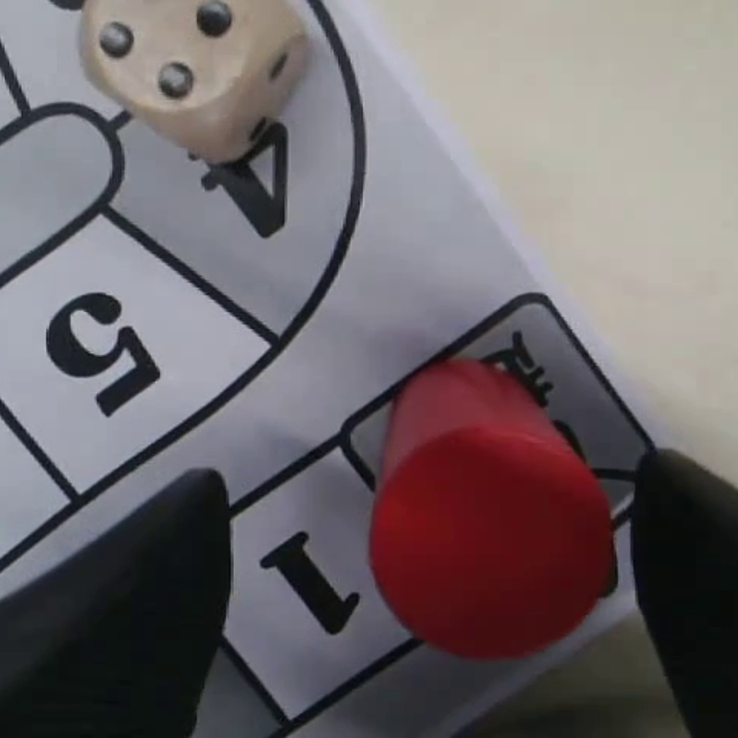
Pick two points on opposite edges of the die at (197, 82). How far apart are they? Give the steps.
Actual size ≈ 3.6 cm
Edges: (93, 82), (295, 82)
Size in the image = 295 − 93 = 202 px
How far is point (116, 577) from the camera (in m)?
0.082
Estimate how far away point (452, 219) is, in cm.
15.4
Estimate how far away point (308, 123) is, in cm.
15.1
